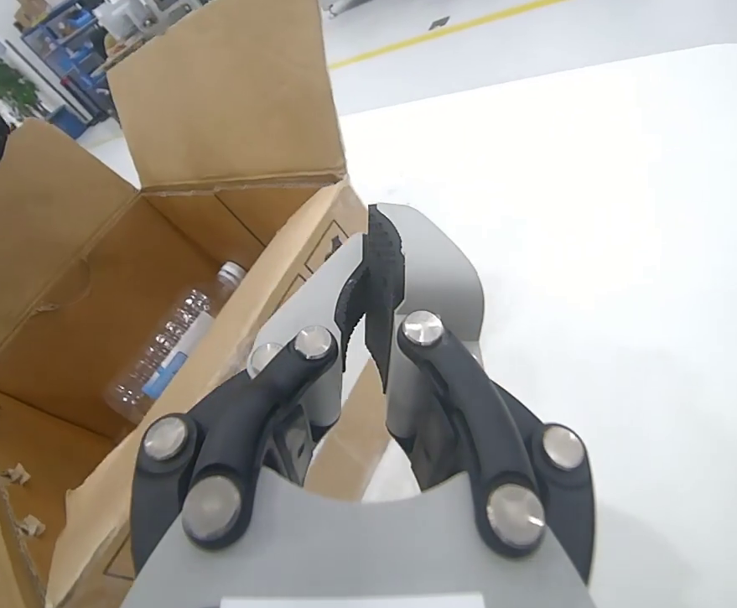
What's the z-distance of the surface at (687,23) from the camera in centimetres? Round it. Number only. 122
Distance of the surface at (688,602) from camera < 50 centimetres? Yes.
If you stretched a string from the surface at (688,602) straight to the surface at (695,252), how long would it be in centimetres? Round it. Number only. 20
which of the surface at (595,16) and the surface at (388,255) does the camera see from farther away surface at (595,16)
how far away is the surface at (604,308) from the camera in this shot
Use centimetres. Round it. Number only. 28
Depth to the surface at (695,252), please. Use centimetres. Round it. Number only. 26
Estimate the distance between the camera and the surface at (708,237). Use centimetres. Round it. Number only. 26
